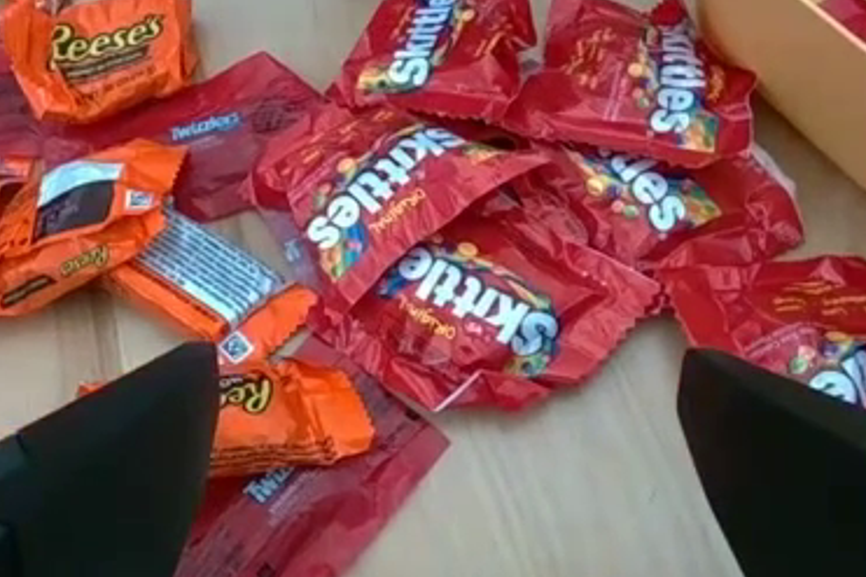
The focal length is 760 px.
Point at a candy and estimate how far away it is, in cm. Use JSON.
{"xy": [433, 61], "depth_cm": 25.4}
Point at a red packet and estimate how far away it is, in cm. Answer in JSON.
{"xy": [862, 328], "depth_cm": 19.5}
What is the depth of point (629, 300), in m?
0.214
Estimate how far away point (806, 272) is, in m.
0.214
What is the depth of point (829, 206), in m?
0.228
